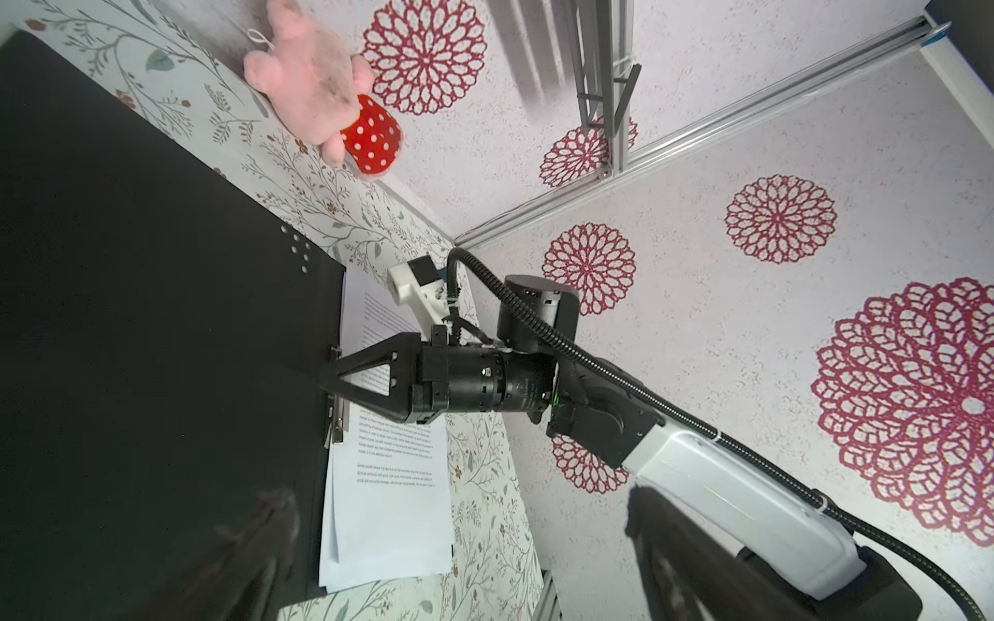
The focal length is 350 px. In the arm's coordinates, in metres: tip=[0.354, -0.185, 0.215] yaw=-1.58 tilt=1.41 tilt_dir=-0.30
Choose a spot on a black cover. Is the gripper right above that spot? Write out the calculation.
Black cover: at (171, 326)
Going straight down, the gripper lands at: (80, 582)
Offset right in the image ≈ -0.031 m (measured in the arm's xy plane; from this camera angle, the point appears right of the landing spot)
Offset up in the image ≈ 0.131 m
Image right, in the arm's axes = (cos(yaw), sin(yaw)) = (cos(-1.58), sin(-1.58)) = (-0.009, -1.000)
Image up, in the arm's axes = (-sin(yaw), cos(yaw)) = (1.000, -0.009)
Move = offset right × image right + offset up × image up = -0.031 × (-0.009, -1.000) + 0.131 × (1.000, -0.009) = (0.131, 0.030) m
Goal = tip + move = (0.354, -0.185) + (0.131, 0.030) = (0.485, -0.155) m
Length of the move = √(0.131² + 0.030²) = 0.134 m
Lined up (within 0.02 m)? 0.134 ≥ 0.02, so no
